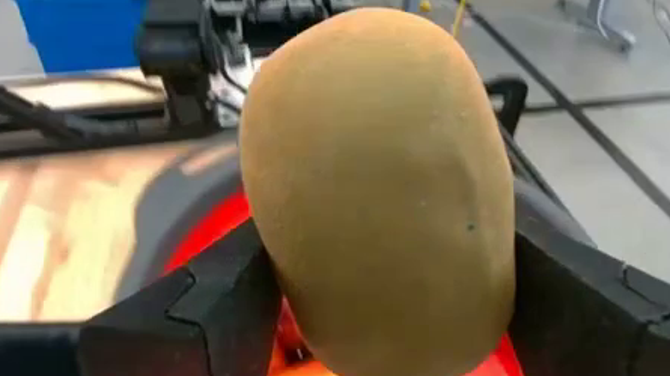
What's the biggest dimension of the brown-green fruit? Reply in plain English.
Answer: Looks like 6.6 centimetres.
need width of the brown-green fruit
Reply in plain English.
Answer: Probably around 4.3 centimetres.
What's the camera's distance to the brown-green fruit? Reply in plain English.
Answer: Approximately 7.7 centimetres.
